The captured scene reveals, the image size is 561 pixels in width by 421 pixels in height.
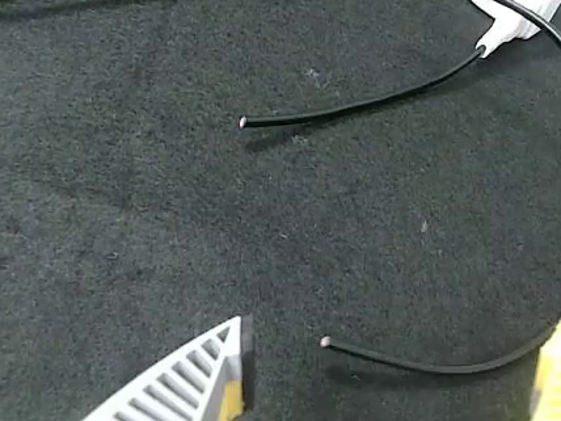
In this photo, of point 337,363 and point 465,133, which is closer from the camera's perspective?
point 337,363

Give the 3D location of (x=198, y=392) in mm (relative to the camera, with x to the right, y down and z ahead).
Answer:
(-14, 32, 104)

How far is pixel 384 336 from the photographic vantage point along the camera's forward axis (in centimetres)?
20.2

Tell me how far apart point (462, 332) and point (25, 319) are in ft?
0.476

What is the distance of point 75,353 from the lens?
0.181m

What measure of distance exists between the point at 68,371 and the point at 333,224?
104 millimetres

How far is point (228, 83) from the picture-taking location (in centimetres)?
25.4

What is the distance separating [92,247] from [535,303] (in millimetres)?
161

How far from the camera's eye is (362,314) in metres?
0.205

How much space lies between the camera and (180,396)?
10.3 centimetres

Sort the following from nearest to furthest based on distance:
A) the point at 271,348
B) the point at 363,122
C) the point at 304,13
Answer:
the point at 271,348 → the point at 363,122 → the point at 304,13

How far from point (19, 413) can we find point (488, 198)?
187mm

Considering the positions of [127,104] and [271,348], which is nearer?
[271,348]

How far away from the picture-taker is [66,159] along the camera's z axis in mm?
219

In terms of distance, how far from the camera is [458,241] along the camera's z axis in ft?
0.753

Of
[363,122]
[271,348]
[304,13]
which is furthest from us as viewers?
[304,13]

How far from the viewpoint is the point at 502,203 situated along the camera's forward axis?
0.244 m

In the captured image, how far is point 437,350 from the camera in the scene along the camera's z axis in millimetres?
203

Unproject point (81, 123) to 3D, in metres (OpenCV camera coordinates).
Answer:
(-0.076, -0.033, 0.230)

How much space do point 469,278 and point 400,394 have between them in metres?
0.055

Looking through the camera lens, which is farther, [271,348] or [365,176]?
[365,176]

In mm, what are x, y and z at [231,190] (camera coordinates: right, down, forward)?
(-19, -7, 224)

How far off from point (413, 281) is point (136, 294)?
0.098 metres
